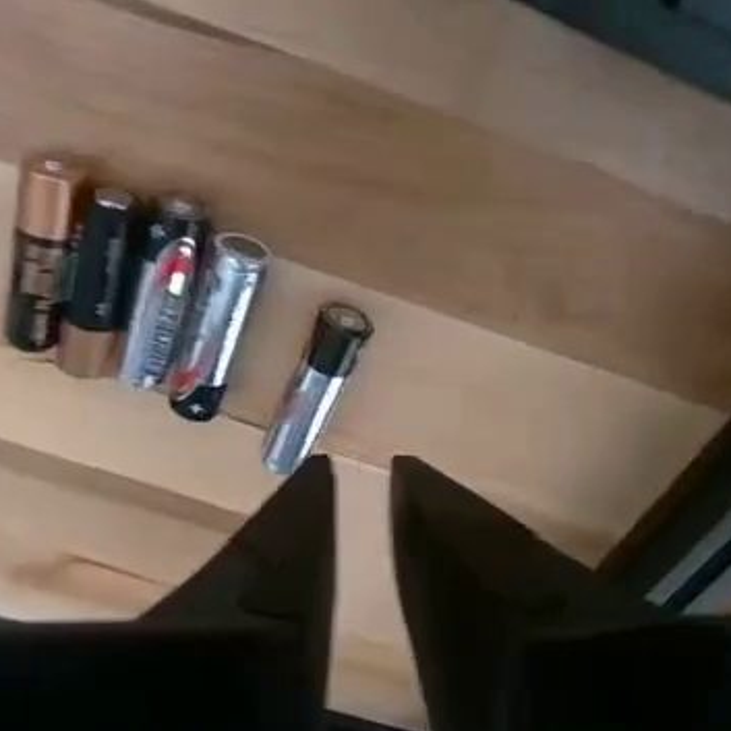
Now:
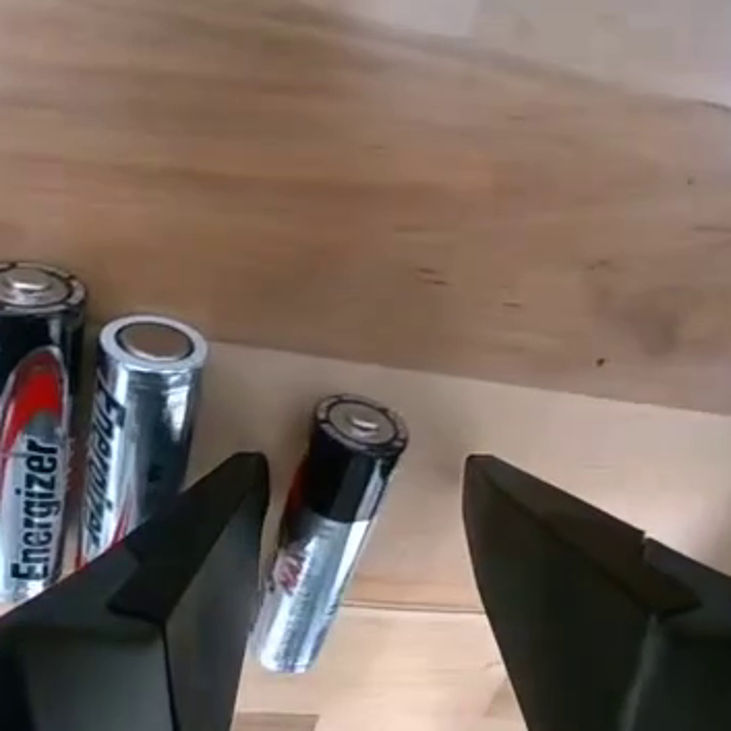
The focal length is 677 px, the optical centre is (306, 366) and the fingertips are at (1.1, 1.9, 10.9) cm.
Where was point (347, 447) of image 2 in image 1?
[335, 329]
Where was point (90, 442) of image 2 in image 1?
[198, 297]
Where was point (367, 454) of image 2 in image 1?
[347, 335]
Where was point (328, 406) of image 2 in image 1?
[328, 306]
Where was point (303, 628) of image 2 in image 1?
[296, 448]
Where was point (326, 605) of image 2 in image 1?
[311, 434]
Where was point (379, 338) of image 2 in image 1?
[368, 269]
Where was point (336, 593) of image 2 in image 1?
[318, 427]
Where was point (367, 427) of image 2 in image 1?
[349, 321]
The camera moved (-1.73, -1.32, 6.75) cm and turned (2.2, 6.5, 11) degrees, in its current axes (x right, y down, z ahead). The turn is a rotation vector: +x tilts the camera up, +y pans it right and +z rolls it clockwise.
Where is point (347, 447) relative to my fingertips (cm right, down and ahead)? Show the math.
Match in image 1: (335, 329)
Lens distortion: small
Corrected for the turn = (335, 329) rotated by (-2.2, -6.5, -11) degrees = (253, 357)
Shift in x = 253 − 347 = -94 px
Pixels from centre = 253 − 306 = -53 px
Depth = (focal length × move right − pixels from centre × move ahead) ÷ shift = (677 × (-1.73) − (-53) × 6.75) ÷ (-94) = (-1171.21 − (-357.75)) ÷ (-94) = -813.46 ÷ (-94) = 8.7 cm
Right of the camera = (x − centre x) × depth ÷ focal length = (347 − 306) × 8.7 ÷ 677 = 0.5 cm
Down from the camera = (y − centre y) × depth ÷ focal length = (447 − 366) × 8.7 ÷ 677 = 1.0 cm
Offset = (right, down, depth) − fingertips = (0.5, 1.0, 8.7) − (1.1, 1.9, 10.9) = (-0.6, -0.9, -2.2) cm
Would closing now pinch that exact spot? maybe
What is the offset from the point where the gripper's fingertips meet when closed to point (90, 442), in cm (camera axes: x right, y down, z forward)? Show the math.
Match in image 1: (198, 297)
Lens distortion: small
Corrected for the turn = (198, 297) rotated by (-2.2, -6.5, -11) degrees = (109, 351)
Shift in y = 351 − 442 = -91 px
Pixels from centre = 351 − 366 = -15 px
Depth = (focal length × move down − pixels from centre × move ahead) ÷ shift = (677 × (-1.32) − (-15) × 6.75) ÷ (-91) = (-893.64 − (-101.25)) ÷ (-91) = -792.39 ÷ (-91) = 8.7 cm
Right of the camera = (x − centre x) × depth ÷ focal length = (90 − 306) × 8.7 ÷ 677 = -2.8 cm
Down from the camera = (y − centre y) × depth ÷ focal length = (442 − 366) × 8.7 ÷ 677 = 1.0 cm
Offset = (right, down, depth) − fingertips = (-2.8, 1.0, 8.7) − (1.1, 1.9, 10.9) = (-3.9, -0.9, -2.2) cm
Would closing now pinch that exact spot? maybe
